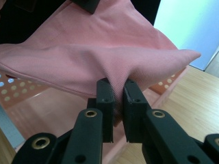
### Find the distance between the basket at <9, 102> and the camera. Report lengths in meters. No need to be exact.
0.25

### How far off is the spot at <128, 109> from whoever took this picture? Report lengths in meters. No need to be exact.
0.08

### Does the camera see the spot at <172, 20> from a shorter distance than the spot at <141, 75>?
no

